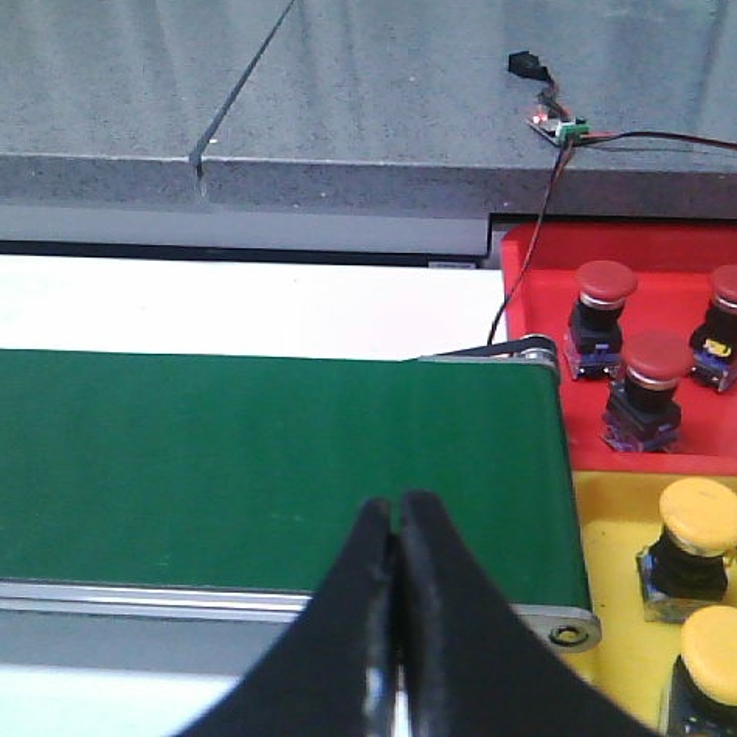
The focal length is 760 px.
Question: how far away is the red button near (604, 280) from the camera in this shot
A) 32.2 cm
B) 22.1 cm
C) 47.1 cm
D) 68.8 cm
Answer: C) 47.1 cm

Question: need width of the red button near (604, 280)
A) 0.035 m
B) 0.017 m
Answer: A) 0.035 m

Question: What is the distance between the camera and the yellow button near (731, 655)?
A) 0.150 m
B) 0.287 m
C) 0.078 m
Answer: B) 0.287 m

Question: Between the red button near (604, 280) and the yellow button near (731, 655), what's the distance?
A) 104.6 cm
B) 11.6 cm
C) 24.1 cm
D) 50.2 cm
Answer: C) 24.1 cm

